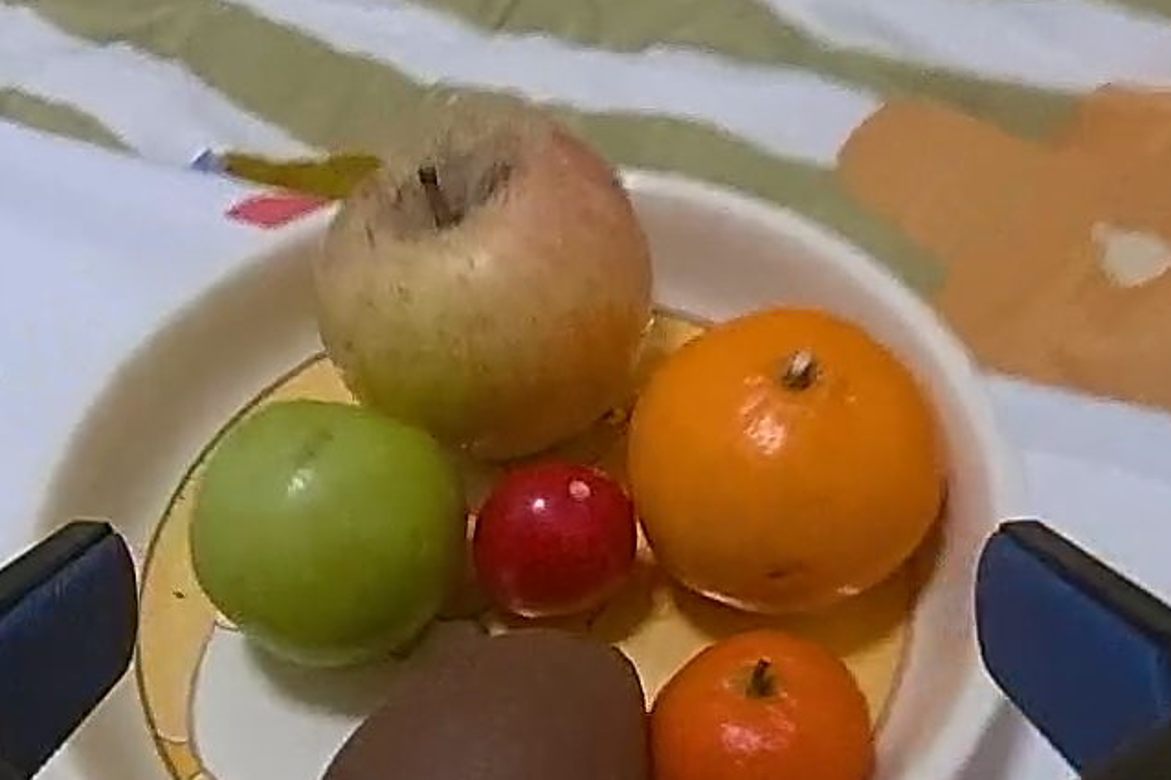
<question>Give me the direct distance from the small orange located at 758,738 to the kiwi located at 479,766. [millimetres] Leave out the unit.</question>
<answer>47</answer>
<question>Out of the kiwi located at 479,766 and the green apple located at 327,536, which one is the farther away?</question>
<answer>green apple</answer>
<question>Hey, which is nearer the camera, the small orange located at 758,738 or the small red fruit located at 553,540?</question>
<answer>small orange</answer>
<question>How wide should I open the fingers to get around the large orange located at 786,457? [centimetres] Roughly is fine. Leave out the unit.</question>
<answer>6</answer>
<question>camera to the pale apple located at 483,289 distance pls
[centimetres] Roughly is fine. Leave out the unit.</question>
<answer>26</answer>
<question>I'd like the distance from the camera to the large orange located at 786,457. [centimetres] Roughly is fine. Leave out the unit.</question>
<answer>24</answer>
